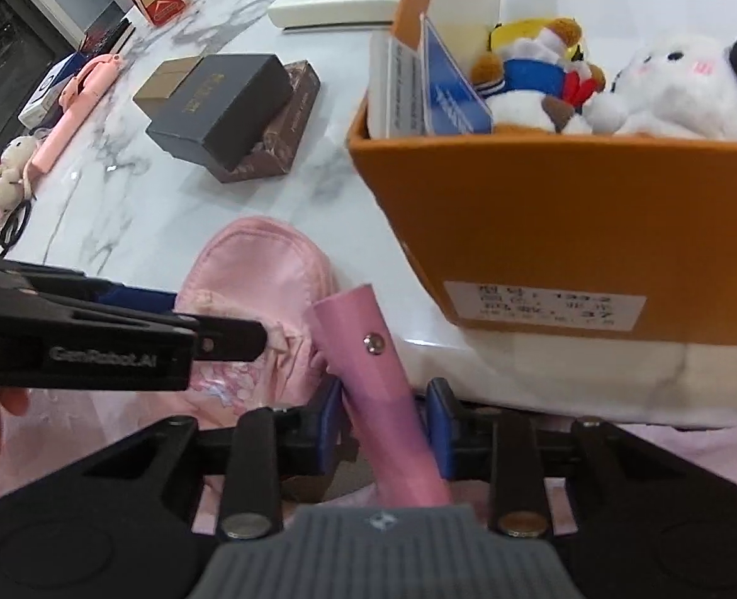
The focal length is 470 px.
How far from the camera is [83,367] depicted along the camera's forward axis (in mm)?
118

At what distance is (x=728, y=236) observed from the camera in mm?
94

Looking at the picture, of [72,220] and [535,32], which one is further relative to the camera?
[72,220]

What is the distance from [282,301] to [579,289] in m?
0.13

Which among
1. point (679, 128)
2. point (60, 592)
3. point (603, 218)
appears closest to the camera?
point (60, 592)

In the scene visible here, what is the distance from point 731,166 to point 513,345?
127 millimetres

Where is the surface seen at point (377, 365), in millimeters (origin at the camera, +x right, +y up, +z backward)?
(2, -18, -130)

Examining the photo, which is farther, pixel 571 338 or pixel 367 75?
pixel 367 75

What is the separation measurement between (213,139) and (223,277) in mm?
87

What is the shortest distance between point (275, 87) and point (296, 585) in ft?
0.92

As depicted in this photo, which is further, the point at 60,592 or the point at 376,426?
the point at 376,426

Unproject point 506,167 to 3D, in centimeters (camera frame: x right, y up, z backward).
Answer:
(3.1, 3.0, -10.1)

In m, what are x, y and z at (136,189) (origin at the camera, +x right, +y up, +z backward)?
(-0.196, 0.091, -0.357)

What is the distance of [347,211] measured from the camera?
0.26m

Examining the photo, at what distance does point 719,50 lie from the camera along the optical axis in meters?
0.12

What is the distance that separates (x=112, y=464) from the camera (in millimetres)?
71

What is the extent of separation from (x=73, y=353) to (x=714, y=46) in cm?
24.4

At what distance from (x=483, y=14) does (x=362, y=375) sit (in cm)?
23.1

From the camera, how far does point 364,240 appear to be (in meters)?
0.24

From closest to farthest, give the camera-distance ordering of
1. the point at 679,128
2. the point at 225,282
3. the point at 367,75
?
the point at 679,128 → the point at 225,282 → the point at 367,75

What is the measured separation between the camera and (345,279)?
23.8cm

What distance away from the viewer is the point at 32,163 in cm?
45.5

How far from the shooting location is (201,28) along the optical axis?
46.7cm
